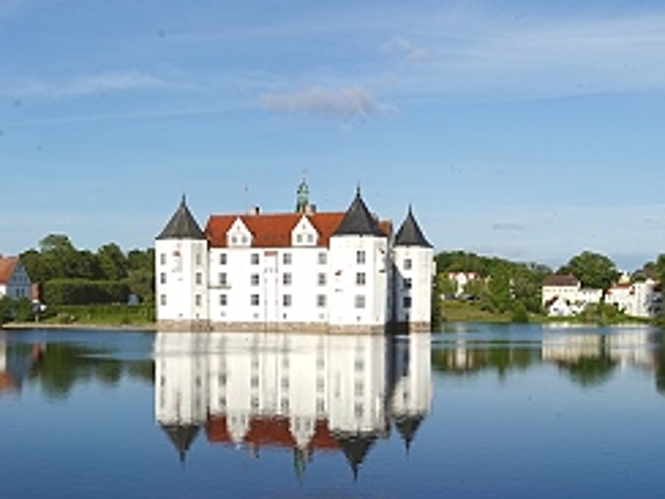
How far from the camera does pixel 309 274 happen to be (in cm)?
6286

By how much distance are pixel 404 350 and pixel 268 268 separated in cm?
2067

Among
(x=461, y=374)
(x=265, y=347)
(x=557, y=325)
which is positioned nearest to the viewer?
(x=461, y=374)

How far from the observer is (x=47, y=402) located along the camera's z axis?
23431 mm

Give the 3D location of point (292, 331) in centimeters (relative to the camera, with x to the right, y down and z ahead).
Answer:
(-168, 350, 6225)

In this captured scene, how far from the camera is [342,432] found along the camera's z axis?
1941cm

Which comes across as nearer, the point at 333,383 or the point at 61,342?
the point at 333,383

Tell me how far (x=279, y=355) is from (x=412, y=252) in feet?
83.5

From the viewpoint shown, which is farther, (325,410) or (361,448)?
(325,410)

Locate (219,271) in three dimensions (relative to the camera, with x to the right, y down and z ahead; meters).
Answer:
(-5.03, 0.97, 64.98)

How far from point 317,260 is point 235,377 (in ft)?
107

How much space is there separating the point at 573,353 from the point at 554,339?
11.9 meters

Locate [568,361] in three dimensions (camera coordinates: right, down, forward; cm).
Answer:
(609, 288, 3731)

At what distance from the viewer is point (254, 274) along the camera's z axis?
211 ft

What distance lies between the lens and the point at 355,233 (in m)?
61.1

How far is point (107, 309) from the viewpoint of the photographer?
2986 inches

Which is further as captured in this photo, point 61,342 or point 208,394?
point 61,342

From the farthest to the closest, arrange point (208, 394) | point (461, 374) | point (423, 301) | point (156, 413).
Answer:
1. point (423, 301)
2. point (461, 374)
3. point (208, 394)
4. point (156, 413)

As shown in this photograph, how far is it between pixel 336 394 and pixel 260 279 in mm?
37958

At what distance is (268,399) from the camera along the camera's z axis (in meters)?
24.7

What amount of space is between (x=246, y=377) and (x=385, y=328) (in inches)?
1218

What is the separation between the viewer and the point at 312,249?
62.7 meters

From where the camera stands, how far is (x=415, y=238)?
214ft
